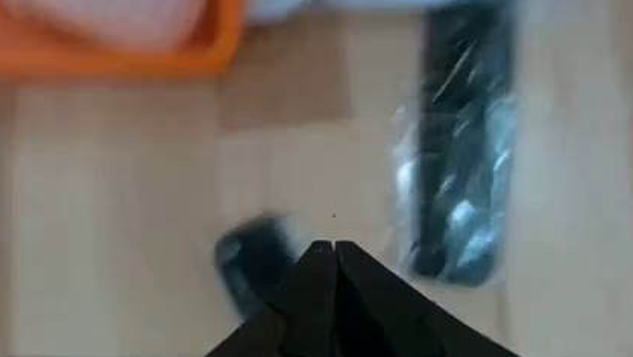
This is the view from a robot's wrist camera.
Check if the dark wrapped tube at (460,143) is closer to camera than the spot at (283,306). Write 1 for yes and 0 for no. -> 0
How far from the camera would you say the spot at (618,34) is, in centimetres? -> about 16.5 centimetres
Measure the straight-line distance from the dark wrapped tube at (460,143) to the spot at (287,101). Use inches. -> about 2.3 inches
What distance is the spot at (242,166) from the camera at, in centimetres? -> about 16.7 centimetres
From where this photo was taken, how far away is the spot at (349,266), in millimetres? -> about 91 millimetres
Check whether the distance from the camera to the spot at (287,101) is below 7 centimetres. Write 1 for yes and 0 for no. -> 0
